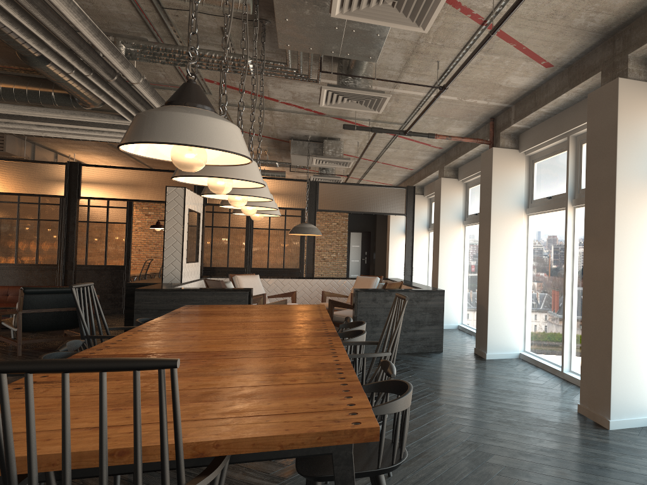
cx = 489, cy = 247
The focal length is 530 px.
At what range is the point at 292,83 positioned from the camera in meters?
5.67

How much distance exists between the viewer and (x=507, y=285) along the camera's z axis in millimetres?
6682

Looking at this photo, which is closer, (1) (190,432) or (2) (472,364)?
(1) (190,432)

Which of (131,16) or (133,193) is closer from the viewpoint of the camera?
(131,16)

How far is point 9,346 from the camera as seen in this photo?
6.60m

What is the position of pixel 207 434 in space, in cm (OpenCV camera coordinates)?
(-73, 48, 136)

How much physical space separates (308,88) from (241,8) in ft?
8.16

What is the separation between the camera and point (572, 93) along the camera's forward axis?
5051mm

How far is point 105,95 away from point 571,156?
468cm

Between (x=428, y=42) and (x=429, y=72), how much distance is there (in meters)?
0.74

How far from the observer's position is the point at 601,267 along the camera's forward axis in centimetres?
415

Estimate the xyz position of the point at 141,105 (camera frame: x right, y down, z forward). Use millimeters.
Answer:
(-3519, -1431, 5294)

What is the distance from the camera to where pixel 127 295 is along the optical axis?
22.3 feet

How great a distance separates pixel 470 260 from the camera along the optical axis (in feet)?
30.0

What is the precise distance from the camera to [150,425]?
1.41 m

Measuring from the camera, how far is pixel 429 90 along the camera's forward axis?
19.0ft

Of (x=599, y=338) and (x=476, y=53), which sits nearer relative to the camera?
(x=476, y=53)

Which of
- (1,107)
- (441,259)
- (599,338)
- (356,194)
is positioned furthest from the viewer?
(356,194)

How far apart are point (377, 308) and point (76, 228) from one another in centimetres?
631

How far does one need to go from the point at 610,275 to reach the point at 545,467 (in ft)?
4.95

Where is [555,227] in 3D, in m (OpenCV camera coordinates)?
(0.76, -0.24, 6.12)

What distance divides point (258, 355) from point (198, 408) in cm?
86

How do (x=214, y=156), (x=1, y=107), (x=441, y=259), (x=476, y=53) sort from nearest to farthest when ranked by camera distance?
(x=214, y=156)
(x=476, y=53)
(x=1, y=107)
(x=441, y=259)
